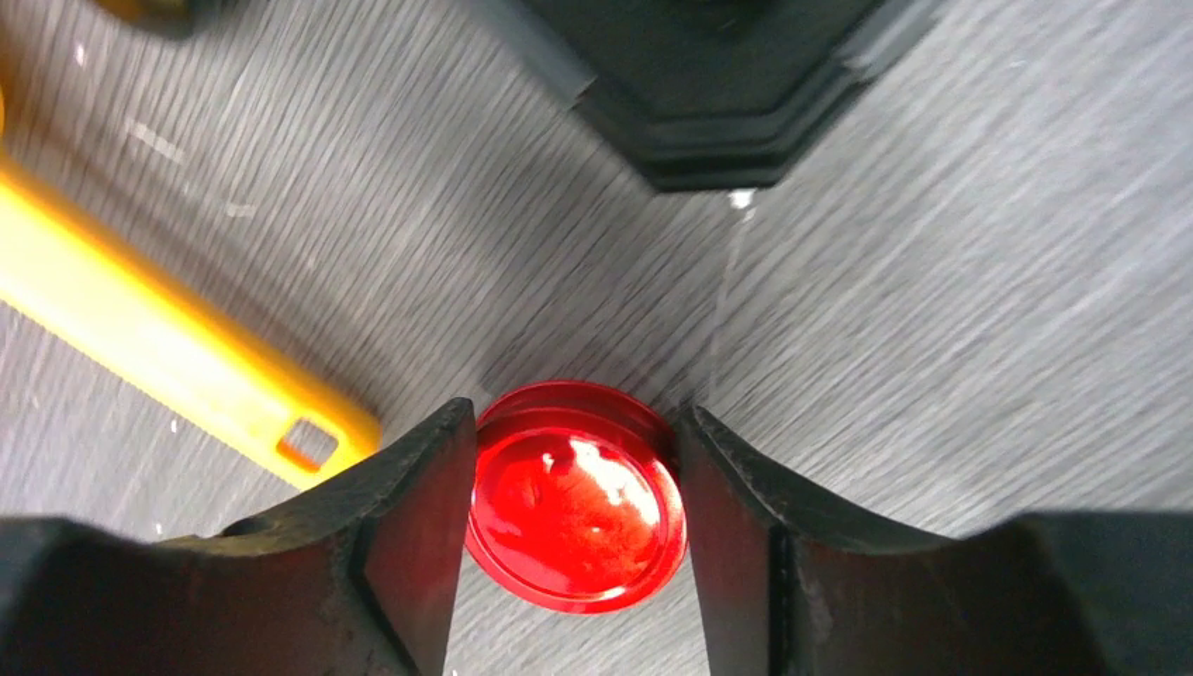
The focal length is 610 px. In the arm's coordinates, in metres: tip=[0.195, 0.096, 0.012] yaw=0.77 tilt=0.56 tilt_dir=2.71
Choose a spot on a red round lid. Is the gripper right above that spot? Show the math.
Red round lid: at (577, 531)
Going straight down, the gripper lands at: (576, 419)
Offset right in the image ~ 0.003 m
Offset up in the image ~ -0.025 m
Image right, in the arm's axes = (cos(yaw), sin(yaw)) = (cos(0.77), sin(0.77)) = (0.718, 0.696)
Image up, in the arm's axes = (-sin(yaw), cos(yaw)) = (-0.696, 0.718)
Move = offset right * image right + offset up * image up = 0.003 * (0.718, 0.696) + (-0.025) * (-0.696, 0.718) = (0.020, -0.016) m
New position = tip + move = (0.195, 0.096) + (0.020, -0.016) = (0.215, 0.080) m
Distance to move = sqrt(0.020**2 + (-0.016)**2) = 0.026 m
Lined up (within 0.02 m)? 0.026 >= 0.02, so no
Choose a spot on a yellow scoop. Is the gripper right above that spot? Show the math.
Yellow scoop: at (80, 282)
Going straight down, the gripper lands at: (576, 419)
Offset right in the image ~ -0.103 m
Offset up in the image ~ 0.036 m
Image right, in the arm's axes = (cos(yaw), sin(yaw)) = (cos(0.77), sin(0.77)) = (0.718, 0.696)
Image up, in the arm's axes = (-sin(yaw), cos(yaw)) = (-0.696, 0.718)
Move = offset right * image right + offset up * image up = -0.103 * (0.718, 0.696) + 0.036 * (-0.696, 0.718) = (-0.099, -0.046) m
New position = tip + move = (0.195, 0.096) + (-0.099, -0.046) = (0.096, 0.050) m
Distance to move = sqrt((-0.099)**2 + (-0.046)**2) = 0.109 m
Lined up (within 0.02 m)? 0.109 >= 0.02, so no
